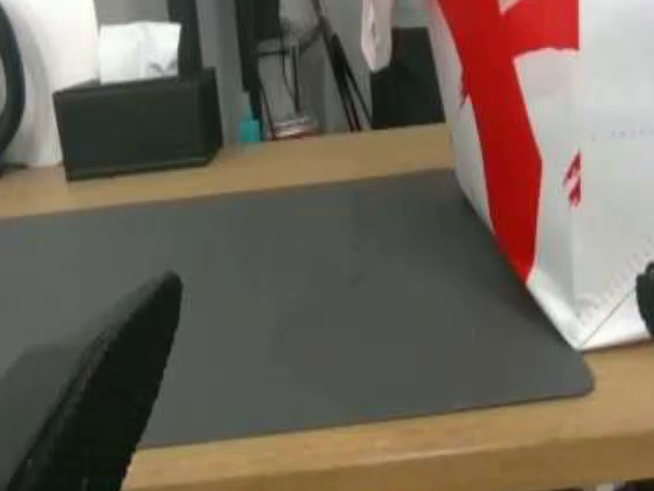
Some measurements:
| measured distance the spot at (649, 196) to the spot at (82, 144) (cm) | 72 |
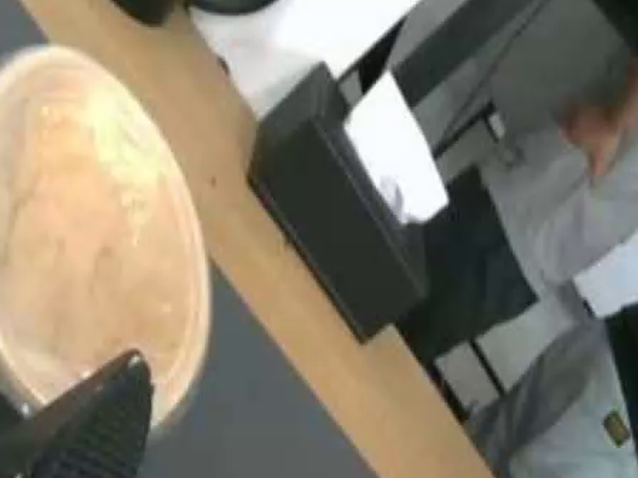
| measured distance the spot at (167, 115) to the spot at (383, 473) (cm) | 33 |
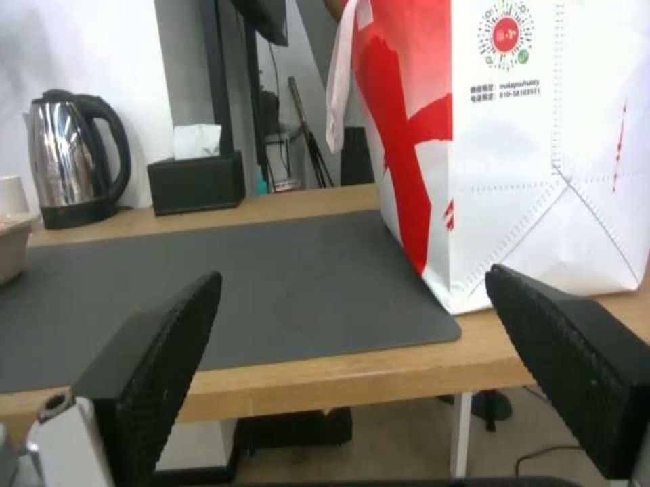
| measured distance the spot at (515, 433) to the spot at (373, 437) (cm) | 56 |
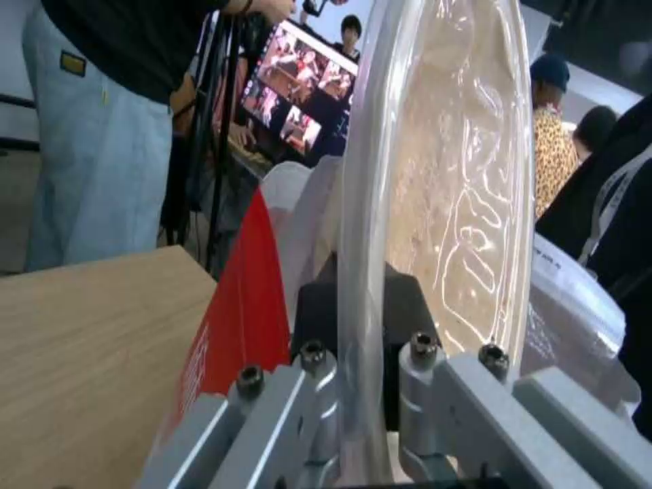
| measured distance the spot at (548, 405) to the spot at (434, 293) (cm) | 11 |
